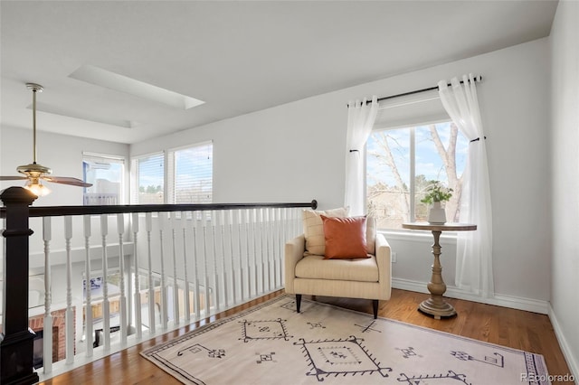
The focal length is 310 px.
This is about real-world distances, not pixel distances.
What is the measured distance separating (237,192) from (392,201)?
97.4 inches

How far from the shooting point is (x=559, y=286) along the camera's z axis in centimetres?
212

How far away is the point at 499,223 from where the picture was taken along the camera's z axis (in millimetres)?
2770

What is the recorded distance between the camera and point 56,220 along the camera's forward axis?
18.6ft

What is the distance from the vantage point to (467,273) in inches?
112

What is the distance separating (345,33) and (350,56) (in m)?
0.40

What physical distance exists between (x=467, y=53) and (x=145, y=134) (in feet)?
18.0

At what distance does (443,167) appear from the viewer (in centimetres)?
314

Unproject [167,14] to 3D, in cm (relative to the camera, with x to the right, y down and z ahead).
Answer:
(-89, -131, 225)

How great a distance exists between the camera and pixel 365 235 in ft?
9.18

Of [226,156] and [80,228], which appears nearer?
[226,156]

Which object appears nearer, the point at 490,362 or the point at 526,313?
the point at 490,362

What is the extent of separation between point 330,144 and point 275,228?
4.19 feet

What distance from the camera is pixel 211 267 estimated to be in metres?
5.15

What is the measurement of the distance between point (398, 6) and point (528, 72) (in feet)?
4.57

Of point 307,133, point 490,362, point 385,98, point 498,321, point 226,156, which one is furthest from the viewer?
point 226,156

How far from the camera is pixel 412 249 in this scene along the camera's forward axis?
128 inches

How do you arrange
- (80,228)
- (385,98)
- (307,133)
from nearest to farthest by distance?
1. (385,98)
2. (307,133)
3. (80,228)

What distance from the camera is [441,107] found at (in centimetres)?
308

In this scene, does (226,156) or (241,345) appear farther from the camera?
(226,156)

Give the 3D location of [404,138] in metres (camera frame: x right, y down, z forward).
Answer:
(1.28, -0.60, 3.41)

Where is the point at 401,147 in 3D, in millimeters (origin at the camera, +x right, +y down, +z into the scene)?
(1255, -503, 3439)

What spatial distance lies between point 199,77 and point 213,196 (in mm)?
2406
